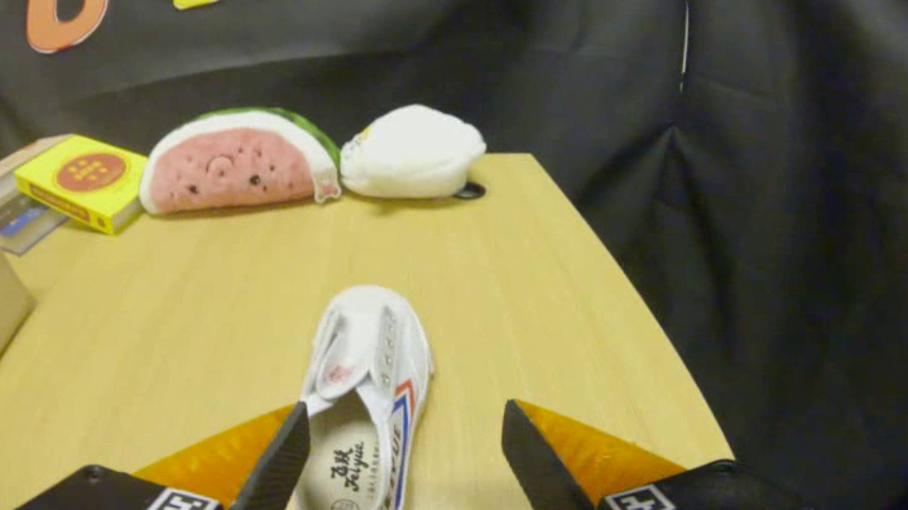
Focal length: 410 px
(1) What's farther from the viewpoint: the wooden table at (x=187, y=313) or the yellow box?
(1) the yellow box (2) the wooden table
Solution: (1)
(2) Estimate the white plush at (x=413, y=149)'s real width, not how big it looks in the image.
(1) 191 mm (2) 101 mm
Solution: (1)
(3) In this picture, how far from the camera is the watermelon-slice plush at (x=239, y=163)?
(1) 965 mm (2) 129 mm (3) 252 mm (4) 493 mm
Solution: (4)
